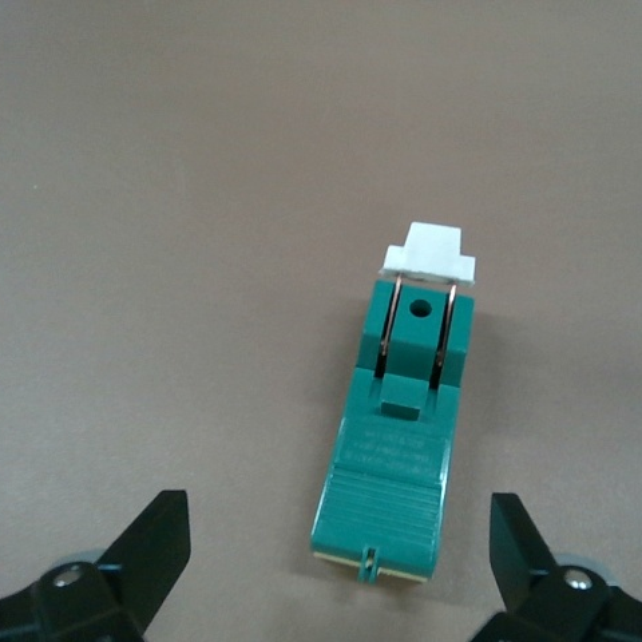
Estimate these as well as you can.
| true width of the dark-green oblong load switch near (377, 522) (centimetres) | 4.2 |
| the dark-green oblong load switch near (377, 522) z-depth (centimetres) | 17.6 |
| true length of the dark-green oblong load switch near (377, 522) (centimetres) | 14.2 |
